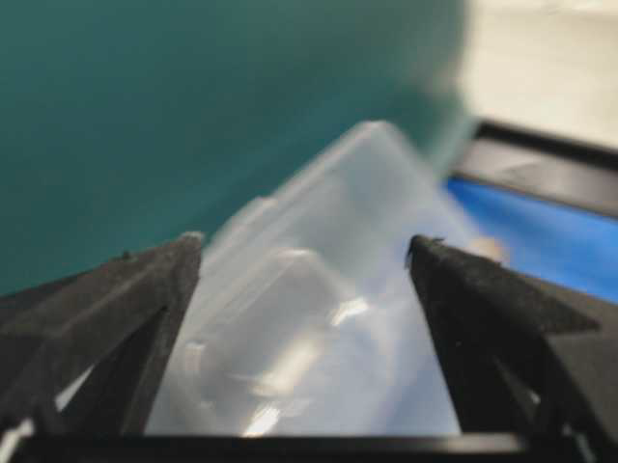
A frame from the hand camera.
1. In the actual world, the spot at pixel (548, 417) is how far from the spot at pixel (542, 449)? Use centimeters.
0.5
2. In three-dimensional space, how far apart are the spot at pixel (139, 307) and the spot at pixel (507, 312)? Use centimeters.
7.0
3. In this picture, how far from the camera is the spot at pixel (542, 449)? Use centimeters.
8.9
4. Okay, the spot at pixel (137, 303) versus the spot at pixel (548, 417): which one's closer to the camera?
spot at pixel (548, 417)
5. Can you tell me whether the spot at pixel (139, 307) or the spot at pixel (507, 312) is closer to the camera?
spot at pixel (507, 312)
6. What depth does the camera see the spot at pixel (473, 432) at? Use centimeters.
12.2
